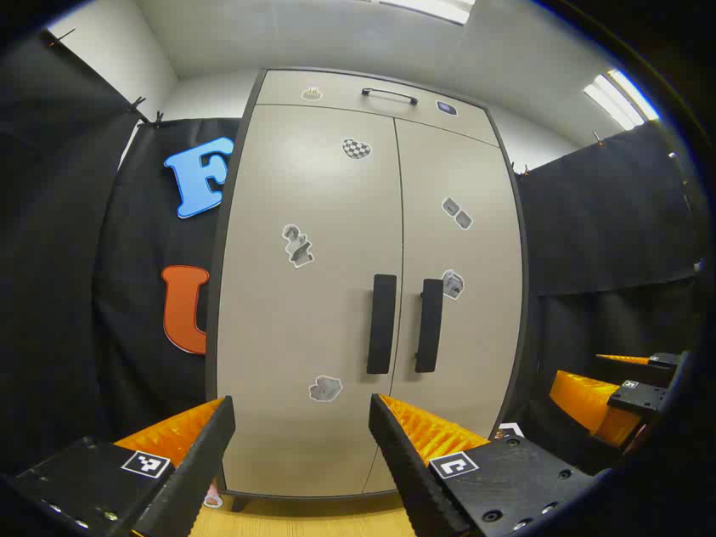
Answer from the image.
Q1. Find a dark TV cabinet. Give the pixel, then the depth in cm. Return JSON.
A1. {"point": null, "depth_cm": null}

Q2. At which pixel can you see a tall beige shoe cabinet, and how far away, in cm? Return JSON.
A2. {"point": [312, 312], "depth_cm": 34.5}

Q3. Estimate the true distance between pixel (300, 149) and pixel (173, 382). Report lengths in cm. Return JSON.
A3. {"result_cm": 82.9}

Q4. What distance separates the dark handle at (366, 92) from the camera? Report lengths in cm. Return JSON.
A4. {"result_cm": 40.9}

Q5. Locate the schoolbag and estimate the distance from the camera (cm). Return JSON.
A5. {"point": null, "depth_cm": null}

